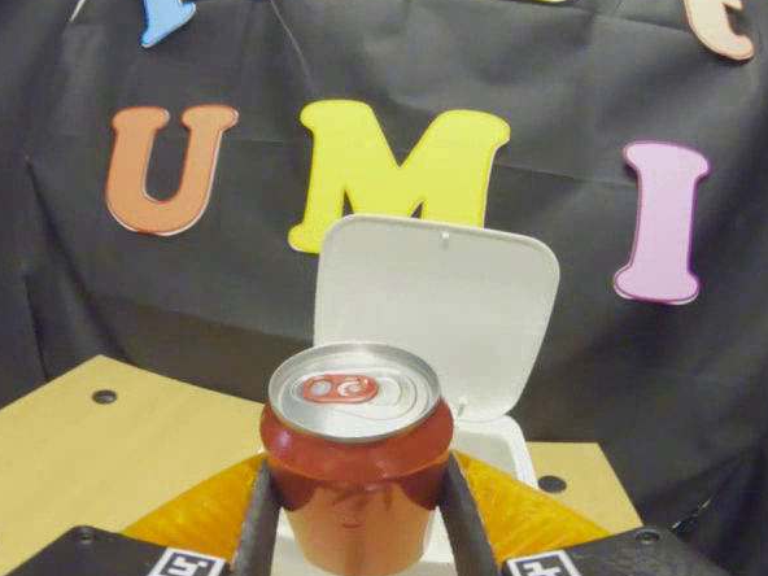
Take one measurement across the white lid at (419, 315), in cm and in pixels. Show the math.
Physical size ≈ 19.7 cm
Edge pixels: (316, 298), (543, 336)
Apparent size = √((543 − 316)² + (336 − 298)²) = 230 px
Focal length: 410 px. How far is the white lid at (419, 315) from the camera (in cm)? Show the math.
Depth = focal length × physical size / apparent size = 410 × 19.7 / 230 = 35.1 cm
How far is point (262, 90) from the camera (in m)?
0.689
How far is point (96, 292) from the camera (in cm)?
80.6
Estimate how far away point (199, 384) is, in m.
0.819
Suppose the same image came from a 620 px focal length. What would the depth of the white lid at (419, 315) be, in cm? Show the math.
Depth = focal length × physical size / apparent size = 620 × 19.7 / 230 = 53.1 cm
